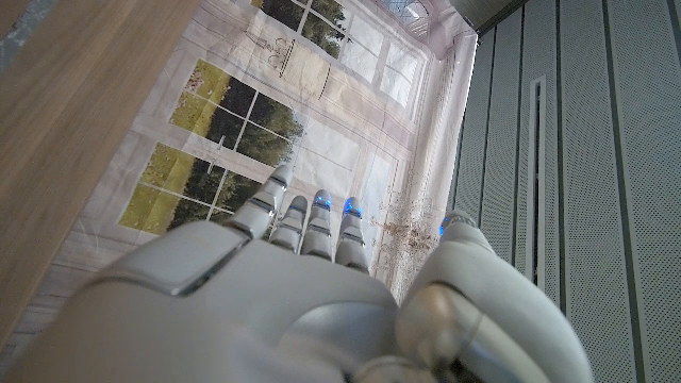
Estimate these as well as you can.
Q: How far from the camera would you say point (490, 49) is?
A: 182.9 centimetres
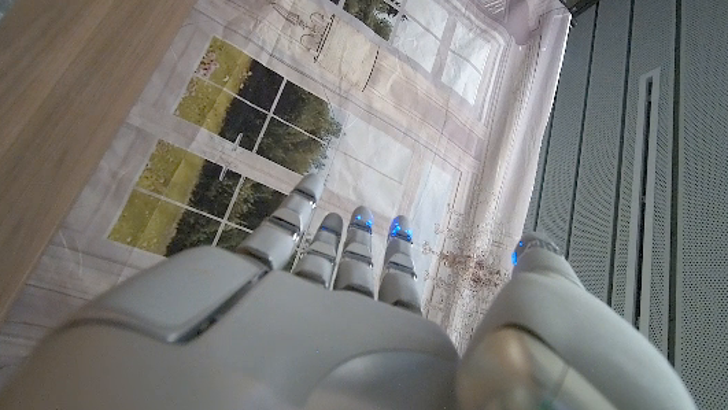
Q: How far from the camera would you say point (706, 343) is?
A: 84.2 centimetres
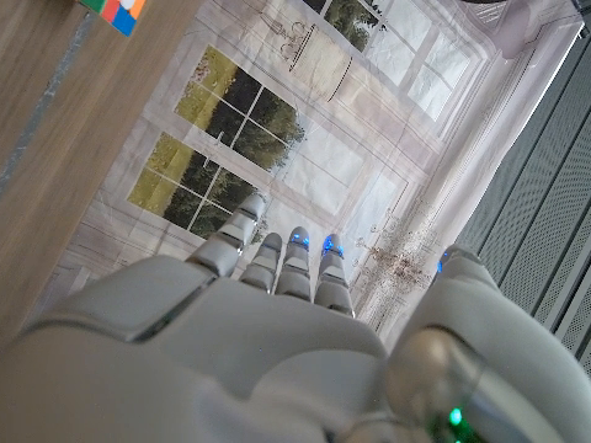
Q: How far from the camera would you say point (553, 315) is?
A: 101.2 centimetres
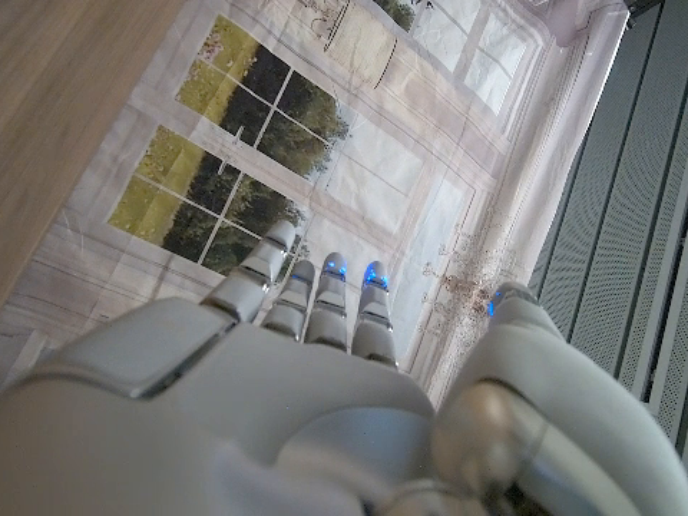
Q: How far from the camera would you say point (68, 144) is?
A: 39.7 centimetres
